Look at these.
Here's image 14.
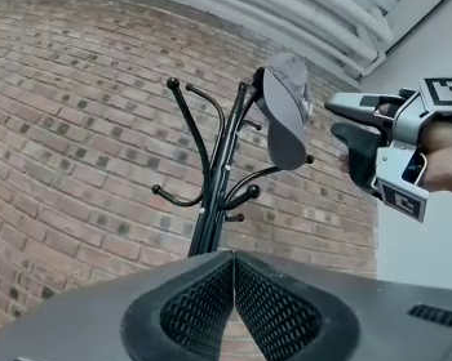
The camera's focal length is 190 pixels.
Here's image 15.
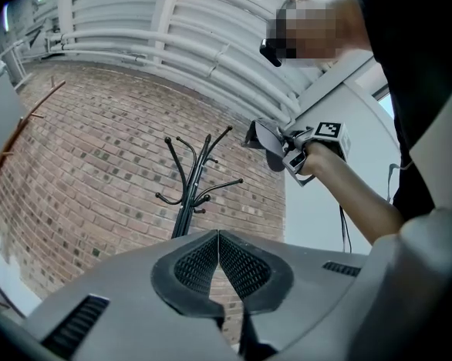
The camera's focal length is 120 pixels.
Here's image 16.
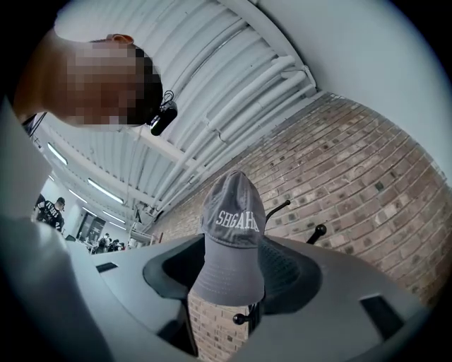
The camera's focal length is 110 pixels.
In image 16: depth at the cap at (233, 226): 155 mm.
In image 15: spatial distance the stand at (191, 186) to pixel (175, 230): 167 mm.
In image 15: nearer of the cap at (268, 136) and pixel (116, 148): The cap at (268, 136).
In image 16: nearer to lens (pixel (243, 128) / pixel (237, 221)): Pixel (237, 221).
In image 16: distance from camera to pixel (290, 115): 878 mm.
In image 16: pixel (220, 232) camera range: 154 mm.
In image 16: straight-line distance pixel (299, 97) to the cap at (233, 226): 1371 mm.
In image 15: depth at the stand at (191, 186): 430 mm.
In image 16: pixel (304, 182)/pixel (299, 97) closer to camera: Pixel (304, 182).
